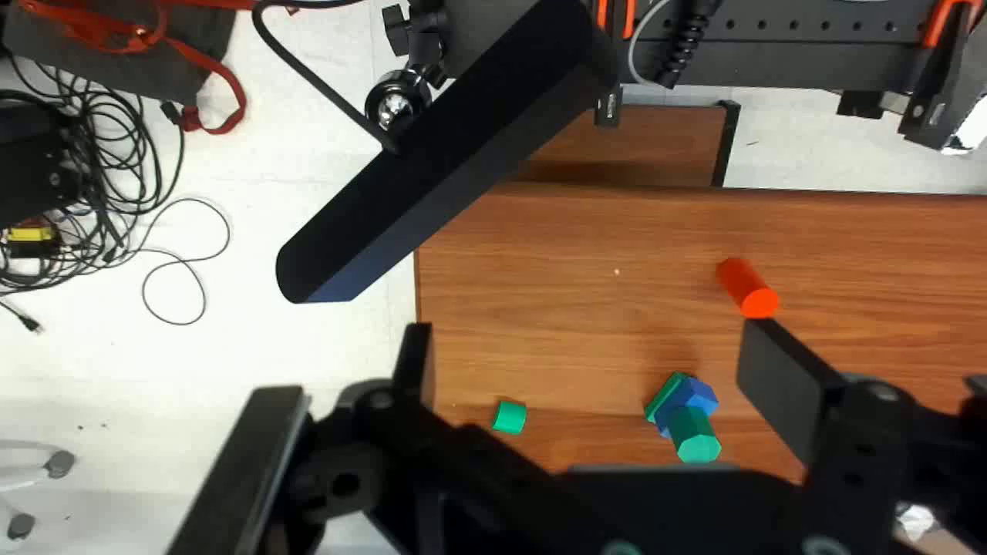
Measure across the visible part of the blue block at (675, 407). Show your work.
True span ≈ 6.6 cm
Opposite edges: (655, 418), (712, 389)
Span in the image = √((712 - 655)² + (418 - 389)²) = 64 px
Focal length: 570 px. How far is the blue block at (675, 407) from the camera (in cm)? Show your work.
Depth = focal length · true span / span in the image = 570 · 6.6 / 64 = 58.8 cm
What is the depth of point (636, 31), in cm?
46.6
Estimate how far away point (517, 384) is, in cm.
59.0
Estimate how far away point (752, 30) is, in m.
0.474
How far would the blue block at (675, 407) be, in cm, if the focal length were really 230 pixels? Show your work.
Depth = focal length · true span / span in the image = 230 · 6.6 / 64 = 23.7 cm
